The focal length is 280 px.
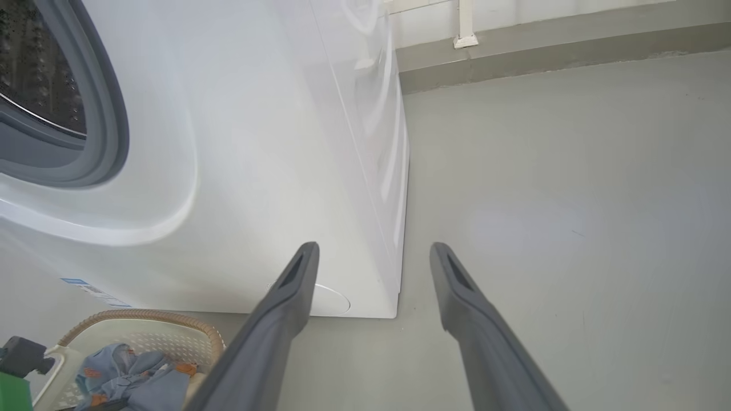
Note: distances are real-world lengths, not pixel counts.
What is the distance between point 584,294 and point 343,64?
393 mm

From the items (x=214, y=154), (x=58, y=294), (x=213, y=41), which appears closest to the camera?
(x=213, y=41)

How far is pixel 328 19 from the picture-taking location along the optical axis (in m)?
0.19

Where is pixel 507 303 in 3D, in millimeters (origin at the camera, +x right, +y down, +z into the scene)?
(190, 129, 366)

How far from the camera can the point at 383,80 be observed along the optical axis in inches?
14.61

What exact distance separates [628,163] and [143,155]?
69.1 cm

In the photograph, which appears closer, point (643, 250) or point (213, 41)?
point (213, 41)

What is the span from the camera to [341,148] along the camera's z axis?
20.2cm

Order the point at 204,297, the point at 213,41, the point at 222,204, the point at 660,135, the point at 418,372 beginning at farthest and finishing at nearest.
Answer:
the point at 660,135, the point at 204,297, the point at 418,372, the point at 222,204, the point at 213,41

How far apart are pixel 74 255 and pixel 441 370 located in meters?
0.51

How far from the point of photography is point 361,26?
273 millimetres

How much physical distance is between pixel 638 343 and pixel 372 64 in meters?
0.43

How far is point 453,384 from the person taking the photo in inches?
12.58

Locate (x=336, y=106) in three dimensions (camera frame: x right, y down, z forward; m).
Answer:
(-0.019, -0.069, 0.196)

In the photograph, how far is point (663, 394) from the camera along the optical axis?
26.0cm

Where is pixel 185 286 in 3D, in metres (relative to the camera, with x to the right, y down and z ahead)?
(-0.251, 0.114, 0.391)

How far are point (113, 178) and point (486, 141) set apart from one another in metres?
0.63

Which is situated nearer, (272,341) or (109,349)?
(272,341)

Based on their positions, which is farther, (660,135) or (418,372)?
(660,135)

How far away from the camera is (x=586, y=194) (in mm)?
448

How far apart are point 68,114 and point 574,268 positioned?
591 mm

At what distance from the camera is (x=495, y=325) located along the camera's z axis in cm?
6.9

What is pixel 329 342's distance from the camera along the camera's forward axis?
39.0cm
